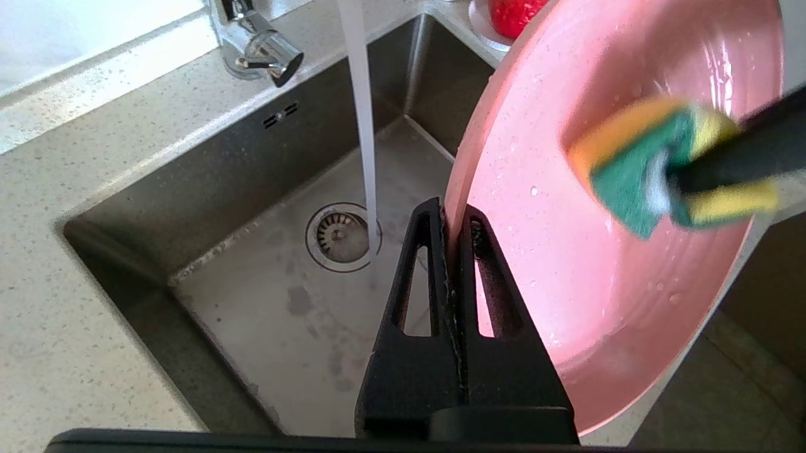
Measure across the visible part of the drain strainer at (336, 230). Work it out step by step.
True size ≈ 11.2 cm
Edge pixels: (334, 204), (340, 272)
Apparent size = √((340 - 334)² + (272 - 204)²) = 68 px
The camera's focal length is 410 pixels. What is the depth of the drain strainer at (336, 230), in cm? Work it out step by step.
Distance = focal length × true size / apparent size = 410 × 11.2 / 68 = 67.5 cm
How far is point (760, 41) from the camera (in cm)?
20.0
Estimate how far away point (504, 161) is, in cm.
17.0
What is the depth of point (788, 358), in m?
1.35
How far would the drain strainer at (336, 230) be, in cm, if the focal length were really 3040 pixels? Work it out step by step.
Distance = focal length × true size / apparent size = 3040 × 11.2 / 68 = 500.7 cm
